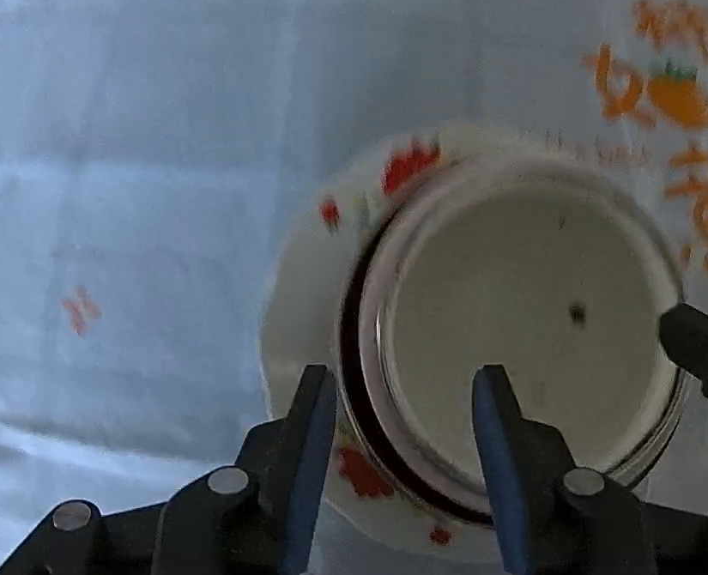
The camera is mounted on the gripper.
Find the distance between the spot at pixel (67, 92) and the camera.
Roughly 25.4 cm

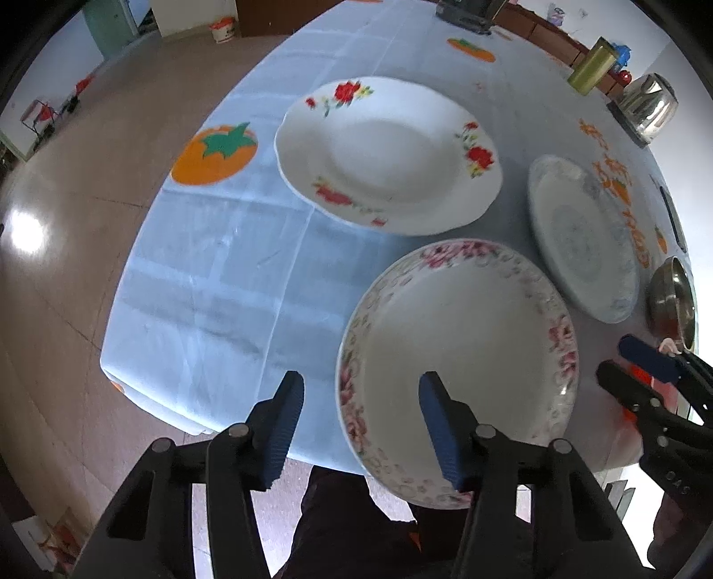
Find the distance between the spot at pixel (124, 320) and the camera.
Roughly 16.2 cm

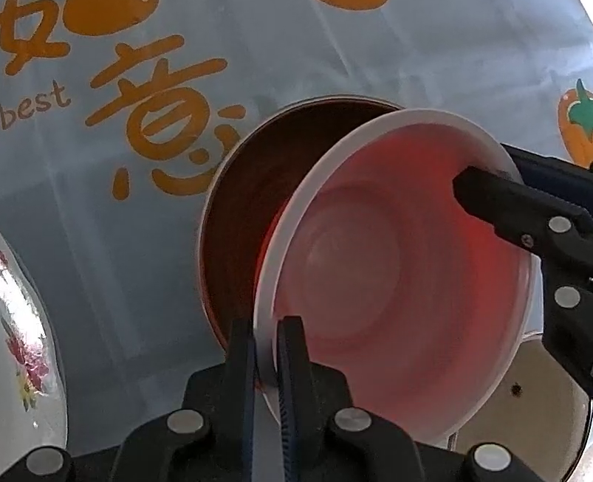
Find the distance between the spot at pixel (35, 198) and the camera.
Roughly 19.2 cm

